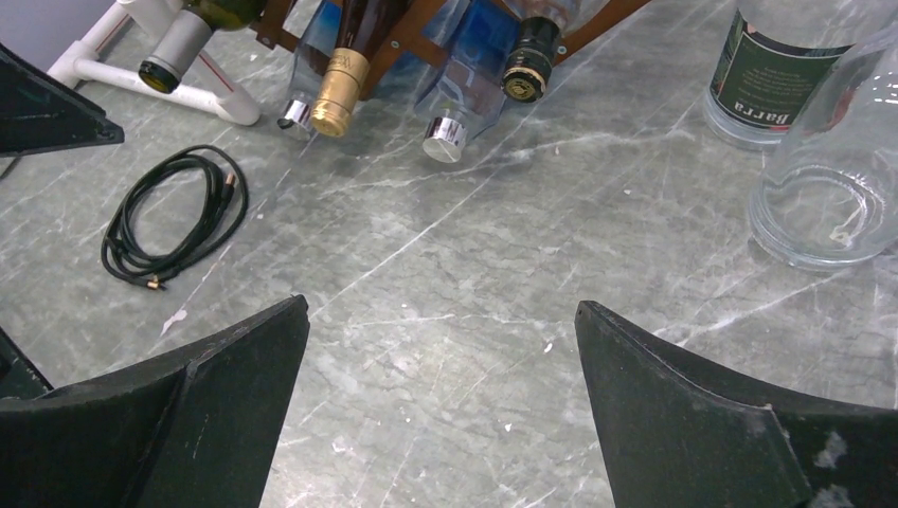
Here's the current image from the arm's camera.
<question>How far is the blue bottle at (460, 105) from my fingertips?</question>
<answer>roughly 10.2in</answer>
<question>from the fingertips, is the dark brown wooden wine rack at (407, 39) under 5.5in away
Yes or no?</question>
<answer>no</answer>
<question>Quick one: is the brown gold-foiled bottle at (365, 29) leftward of the tool tip? Yes or no?</question>
<answer>yes</answer>
<question>Find the distance between the brown gold-foiled bottle at (365, 29) and the camera.</question>
<answer>roughly 14.2in</answer>
